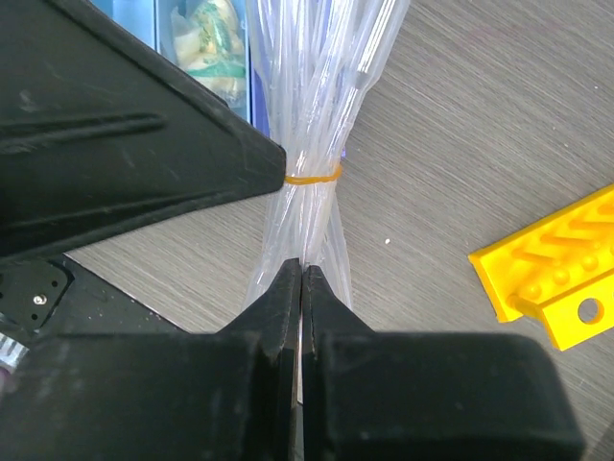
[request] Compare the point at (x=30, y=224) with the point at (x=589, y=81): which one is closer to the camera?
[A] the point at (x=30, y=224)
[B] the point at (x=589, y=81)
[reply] A
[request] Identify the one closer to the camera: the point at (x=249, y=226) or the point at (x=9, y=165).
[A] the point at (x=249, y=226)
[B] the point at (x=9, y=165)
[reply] B
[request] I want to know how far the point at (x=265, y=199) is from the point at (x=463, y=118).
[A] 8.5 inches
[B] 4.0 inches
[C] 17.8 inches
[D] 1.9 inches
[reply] A
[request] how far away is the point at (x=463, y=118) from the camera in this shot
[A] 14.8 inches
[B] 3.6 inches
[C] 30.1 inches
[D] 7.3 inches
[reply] A
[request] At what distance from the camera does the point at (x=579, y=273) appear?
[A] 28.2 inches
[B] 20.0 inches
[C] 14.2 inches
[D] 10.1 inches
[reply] C
